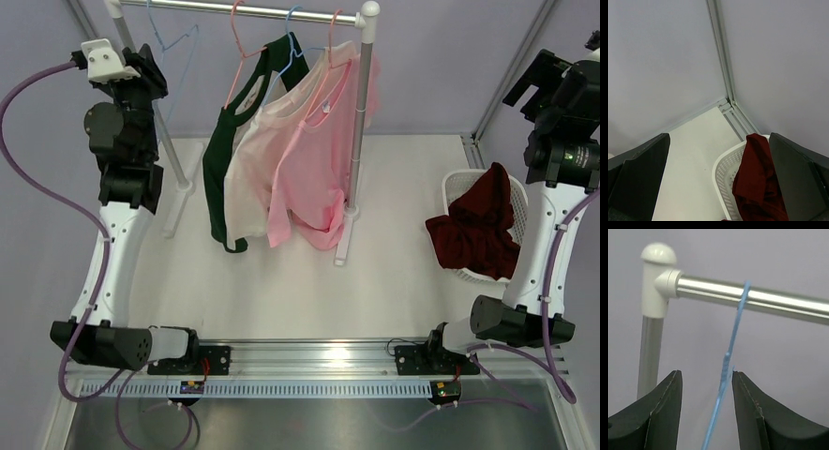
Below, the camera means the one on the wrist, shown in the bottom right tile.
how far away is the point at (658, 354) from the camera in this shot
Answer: ~26.3 cm
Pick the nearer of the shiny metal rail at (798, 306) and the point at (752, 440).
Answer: The point at (752, 440)
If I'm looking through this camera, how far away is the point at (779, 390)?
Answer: ~55.4 cm
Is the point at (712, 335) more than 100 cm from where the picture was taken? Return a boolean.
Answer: False
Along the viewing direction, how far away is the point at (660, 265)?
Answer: ~22.3 cm
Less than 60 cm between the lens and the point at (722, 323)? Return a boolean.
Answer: True
